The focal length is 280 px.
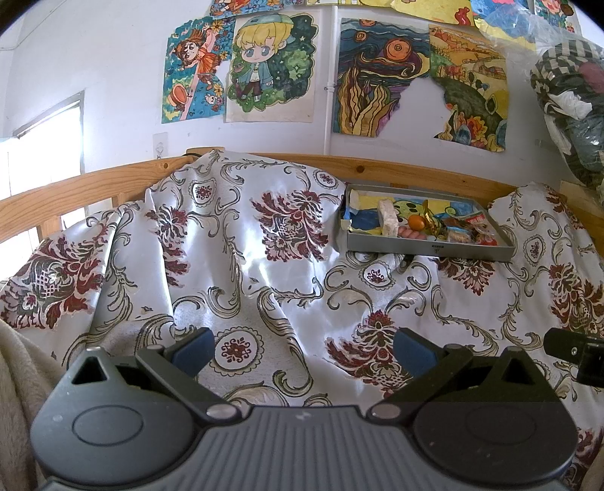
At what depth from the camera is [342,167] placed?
2.234 ft

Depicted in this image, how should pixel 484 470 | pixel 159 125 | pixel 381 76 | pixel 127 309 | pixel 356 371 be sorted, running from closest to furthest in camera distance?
1. pixel 484 470
2. pixel 127 309
3. pixel 356 371
4. pixel 381 76
5. pixel 159 125

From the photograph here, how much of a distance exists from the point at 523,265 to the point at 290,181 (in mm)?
521

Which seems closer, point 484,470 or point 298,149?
point 484,470

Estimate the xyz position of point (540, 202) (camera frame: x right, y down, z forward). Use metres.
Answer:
(0.546, -0.140, 0.467)

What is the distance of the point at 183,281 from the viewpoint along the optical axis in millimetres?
357

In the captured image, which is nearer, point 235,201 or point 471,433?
point 471,433

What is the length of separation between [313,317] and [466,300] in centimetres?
26.5

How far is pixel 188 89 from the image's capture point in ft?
2.322

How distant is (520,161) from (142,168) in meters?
1.022

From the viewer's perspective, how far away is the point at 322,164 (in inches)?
26.95

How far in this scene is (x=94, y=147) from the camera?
82.5 cm

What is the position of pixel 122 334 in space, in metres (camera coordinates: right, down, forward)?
(-0.166, 0.065, 0.209)

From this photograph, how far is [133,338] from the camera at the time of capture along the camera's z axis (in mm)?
212

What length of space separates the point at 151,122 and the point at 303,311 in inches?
33.26

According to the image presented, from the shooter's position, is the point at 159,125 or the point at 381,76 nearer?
the point at 381,76

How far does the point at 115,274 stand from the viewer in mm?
278

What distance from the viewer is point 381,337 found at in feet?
1.190

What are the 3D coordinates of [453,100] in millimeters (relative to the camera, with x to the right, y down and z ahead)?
(418, -456, 611)

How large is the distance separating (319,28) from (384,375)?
0.849 meters

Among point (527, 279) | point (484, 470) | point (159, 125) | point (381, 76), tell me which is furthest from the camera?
point (159, 125)

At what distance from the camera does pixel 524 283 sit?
41.9cm

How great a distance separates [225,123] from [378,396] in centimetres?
79.7
